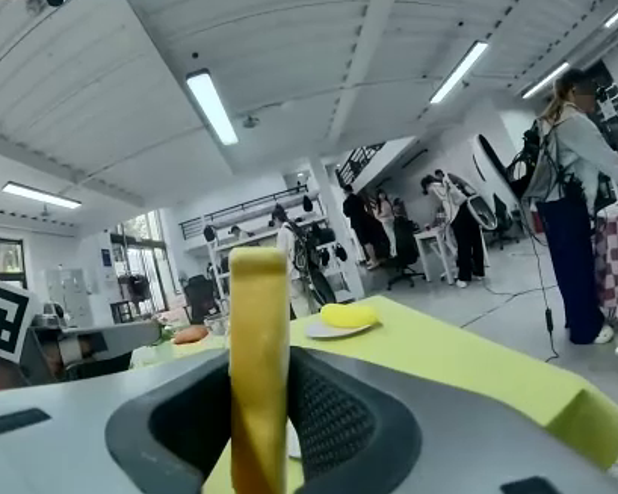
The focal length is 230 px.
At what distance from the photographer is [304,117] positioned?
317.1 cm

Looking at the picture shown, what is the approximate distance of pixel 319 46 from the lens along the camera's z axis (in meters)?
1.91

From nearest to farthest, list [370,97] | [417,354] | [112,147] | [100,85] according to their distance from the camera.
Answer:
1. [417,354]
2. [100,85]
3. [112,147]
4. [370,97]

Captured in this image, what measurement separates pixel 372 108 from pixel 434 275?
9.291ft

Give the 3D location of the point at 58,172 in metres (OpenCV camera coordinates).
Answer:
(-3.138, -0.934, 1.746)

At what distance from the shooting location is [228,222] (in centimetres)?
357.9

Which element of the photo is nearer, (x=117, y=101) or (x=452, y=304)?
(x=117, y=101)

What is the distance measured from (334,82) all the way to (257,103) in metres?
1.04

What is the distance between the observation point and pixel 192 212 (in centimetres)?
460.8

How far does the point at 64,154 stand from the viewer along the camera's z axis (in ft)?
5.52

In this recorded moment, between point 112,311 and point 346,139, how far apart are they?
627.3 centimetres

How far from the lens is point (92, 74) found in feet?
3.60

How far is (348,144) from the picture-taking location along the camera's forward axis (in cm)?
410.2

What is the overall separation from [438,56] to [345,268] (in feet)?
11.38

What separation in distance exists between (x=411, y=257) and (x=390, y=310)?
11.454ft

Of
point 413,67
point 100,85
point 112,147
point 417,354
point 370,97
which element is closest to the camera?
point 417,354

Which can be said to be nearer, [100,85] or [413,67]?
[100,85]

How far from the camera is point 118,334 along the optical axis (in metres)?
0.18

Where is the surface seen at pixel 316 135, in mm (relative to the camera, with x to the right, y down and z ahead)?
(181, -1983, 3829)

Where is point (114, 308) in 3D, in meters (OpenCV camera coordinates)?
(-4.396, 1.516, 3.993)

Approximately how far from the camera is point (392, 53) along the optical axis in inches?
88.54

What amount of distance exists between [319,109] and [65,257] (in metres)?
5.66

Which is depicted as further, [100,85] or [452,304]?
[452,304]
